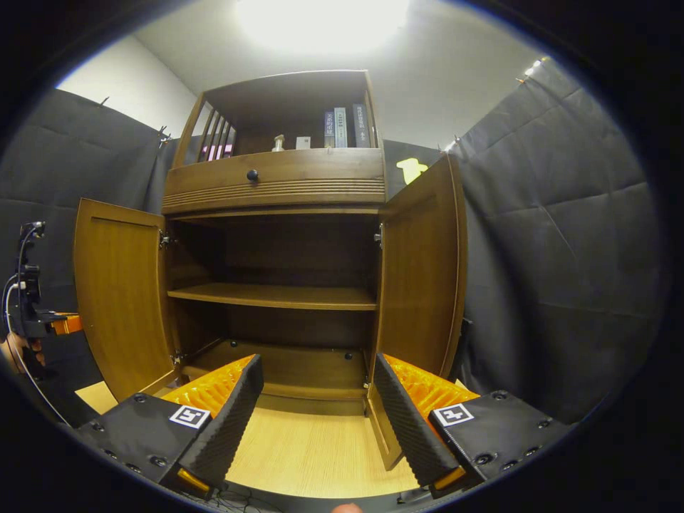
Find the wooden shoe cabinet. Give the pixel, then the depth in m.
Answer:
(277,188), 0.450 m

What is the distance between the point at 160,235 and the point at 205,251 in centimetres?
20.1

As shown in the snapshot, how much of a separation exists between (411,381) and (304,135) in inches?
35.35

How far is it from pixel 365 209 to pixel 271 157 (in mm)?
252

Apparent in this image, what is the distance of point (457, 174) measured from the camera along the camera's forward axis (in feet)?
0.614

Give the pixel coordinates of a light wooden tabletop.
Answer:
(303, 449)

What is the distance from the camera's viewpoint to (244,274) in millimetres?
757

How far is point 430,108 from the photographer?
4.193ft

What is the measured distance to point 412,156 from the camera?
1.276m

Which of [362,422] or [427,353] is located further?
[362,422]

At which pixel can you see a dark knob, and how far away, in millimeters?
[251, 174], 437 millimeters

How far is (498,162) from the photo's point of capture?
2.465 ft

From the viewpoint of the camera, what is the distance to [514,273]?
71.6cm

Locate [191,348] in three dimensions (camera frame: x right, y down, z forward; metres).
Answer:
(-0.434, 0.309, 0.512)

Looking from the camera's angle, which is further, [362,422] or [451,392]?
[362,422]

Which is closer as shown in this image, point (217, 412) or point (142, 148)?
point (217, 412)

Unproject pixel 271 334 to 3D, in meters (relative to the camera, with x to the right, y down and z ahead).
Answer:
(-0.256, 0.327, 0.768)

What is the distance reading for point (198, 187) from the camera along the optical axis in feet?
1.476

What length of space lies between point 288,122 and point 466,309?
1.262 meters

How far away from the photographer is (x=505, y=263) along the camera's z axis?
77.3 centimetres
